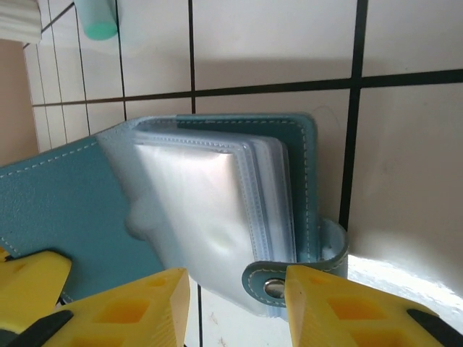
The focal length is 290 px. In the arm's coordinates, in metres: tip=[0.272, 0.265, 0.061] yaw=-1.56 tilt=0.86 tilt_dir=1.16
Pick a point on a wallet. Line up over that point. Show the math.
Wallet: at (76, 200)
Where the gripper would land: (254, 273)
Offset right in the image ~ -0.079 m
Offset up in the image ~ 0.020 m
Image right, in the arm's axes = (cos(yaw), sin(yaw)) = (cos(-1.56), sin(-1.56)) = (0.011, -1.000)
Image up, in the arm's axes = (-sin(yaw), cos(yaw)) = (1.000, 0.011)
Move = offset right * image right + offset up * image up = -0.079 * (0.011, -1.000) + 0.020 * (1.000, 0.011) = (0.019, 0.079) m
New position = tip + move = (0.272, 0.265) + (0.019, 0.079) = (0.291, 0.344) m
Distance to move = sqrt(0.019**2 + 0.079**2) = 0.081 m
Already lined up (within 0.02 m)? 0.081 >= 0.02, so no
